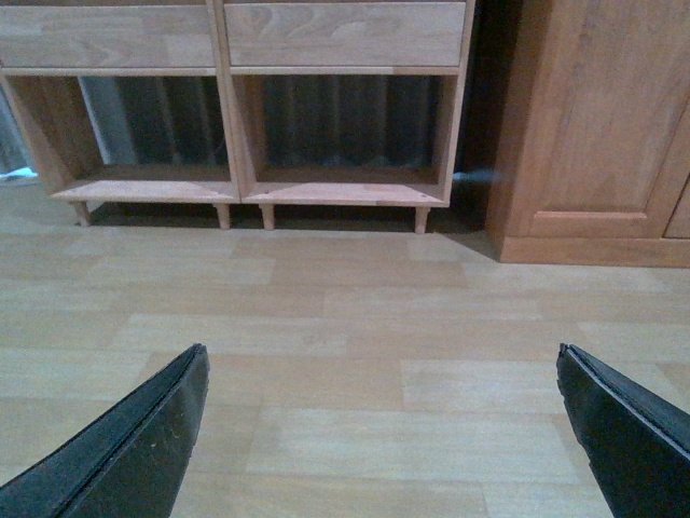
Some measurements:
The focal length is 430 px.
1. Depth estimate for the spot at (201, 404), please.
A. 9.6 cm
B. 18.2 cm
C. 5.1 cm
A
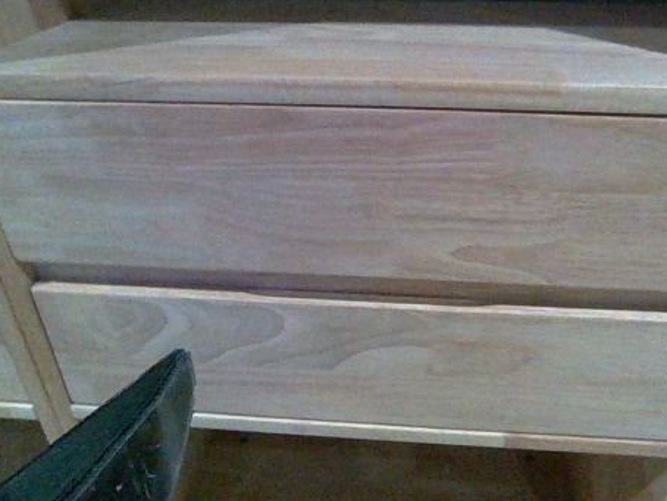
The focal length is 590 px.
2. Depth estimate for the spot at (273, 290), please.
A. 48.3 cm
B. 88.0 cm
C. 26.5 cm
A
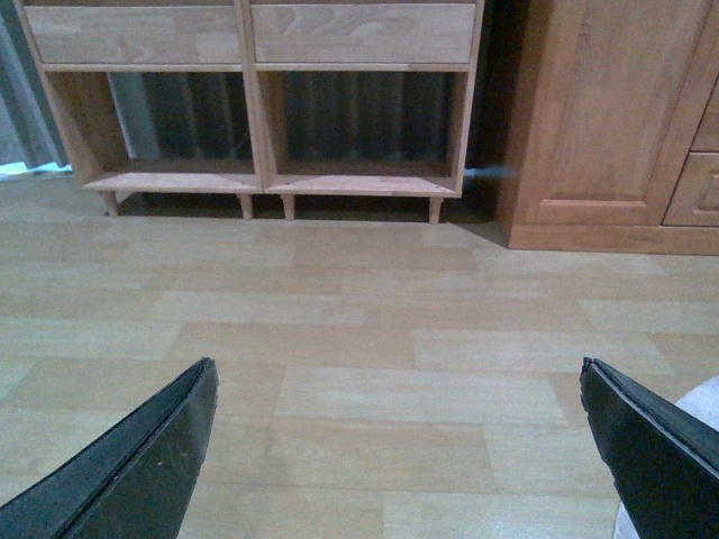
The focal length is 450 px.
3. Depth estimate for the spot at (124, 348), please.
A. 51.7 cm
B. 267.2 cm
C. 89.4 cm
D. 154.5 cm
C
